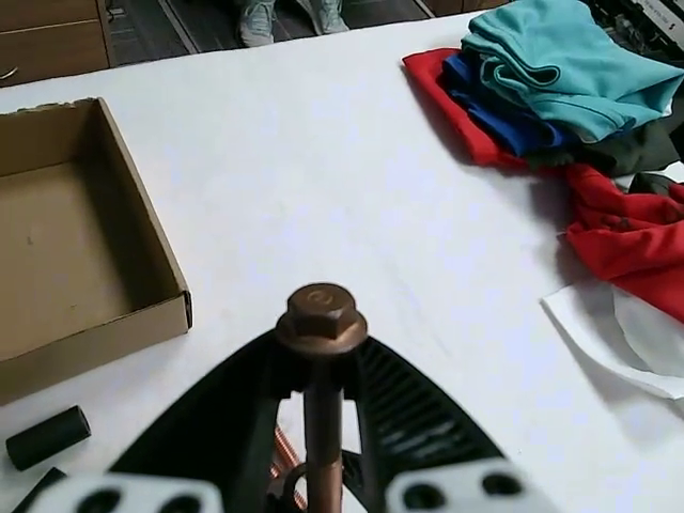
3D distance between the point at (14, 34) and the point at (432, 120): 100.8 centimeters
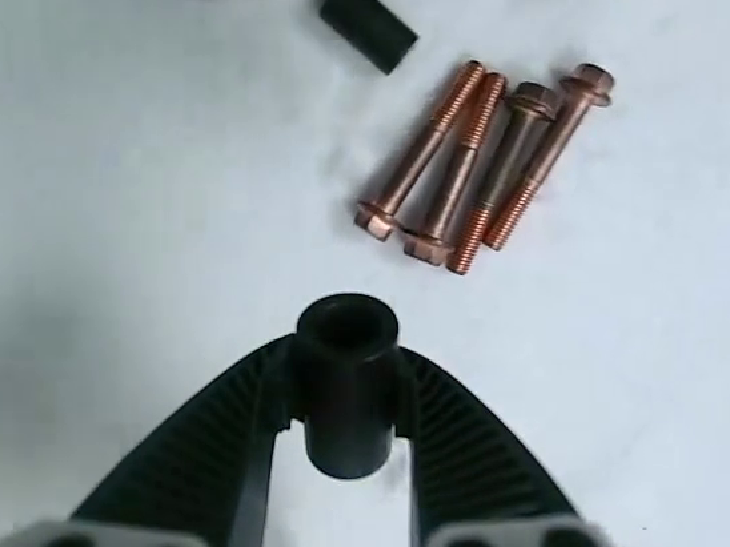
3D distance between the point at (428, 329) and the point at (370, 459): 10.3 centimeters
